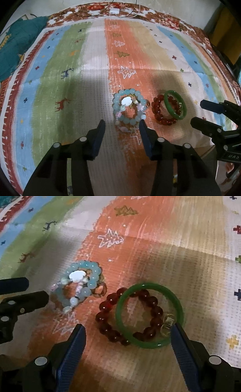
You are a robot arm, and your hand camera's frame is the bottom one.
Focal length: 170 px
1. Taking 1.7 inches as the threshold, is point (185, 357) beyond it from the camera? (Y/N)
Y
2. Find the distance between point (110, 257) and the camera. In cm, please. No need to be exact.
~23 centimetres
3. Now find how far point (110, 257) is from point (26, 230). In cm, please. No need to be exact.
~23 centimetres
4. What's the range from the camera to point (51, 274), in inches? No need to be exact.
~10 inches
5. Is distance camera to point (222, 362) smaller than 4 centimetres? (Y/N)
N
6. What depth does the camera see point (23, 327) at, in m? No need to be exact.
~0.21 metres
